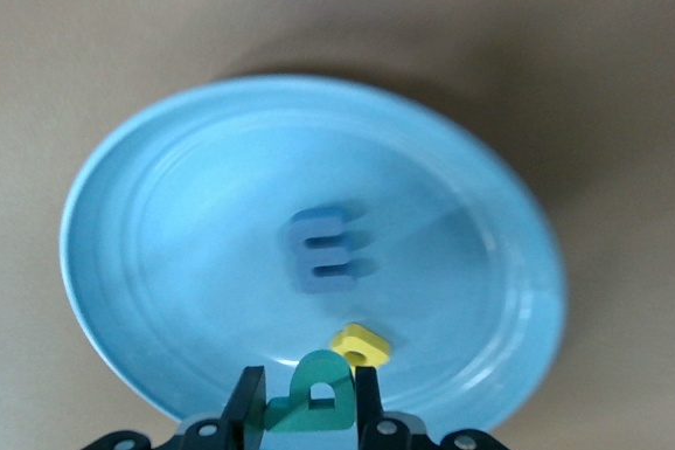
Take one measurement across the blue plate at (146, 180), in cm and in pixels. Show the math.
True size ~ 18.3 cm
Opposite edges: (59, 234), (562, 275)
Apparent size = sqrt((562 - 59)**2 + (275 - 234)**2) = 505 px
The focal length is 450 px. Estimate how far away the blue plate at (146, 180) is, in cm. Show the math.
Depth = focal length * true size / apparent size = 450 * 18.3 / 505 = 16.3 cm
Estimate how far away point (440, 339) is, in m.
0.20
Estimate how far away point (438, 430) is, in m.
0.21
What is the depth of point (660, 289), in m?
0.18
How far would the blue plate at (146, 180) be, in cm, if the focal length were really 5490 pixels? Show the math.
Depth = focal length * true size / apparent size = 5490 * 18.3 / 505 = 198.9 cm
